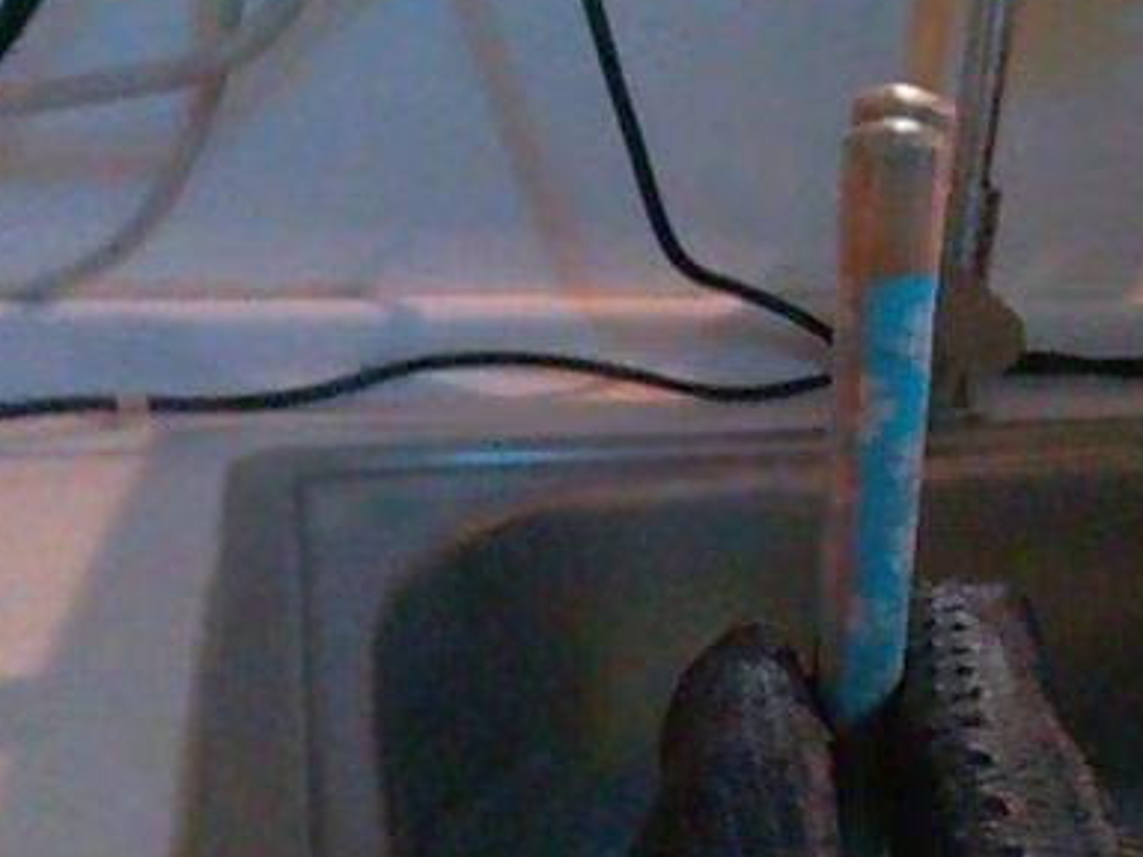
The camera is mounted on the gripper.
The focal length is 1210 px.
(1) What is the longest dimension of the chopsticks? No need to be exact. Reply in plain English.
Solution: Roughly 4 cm.
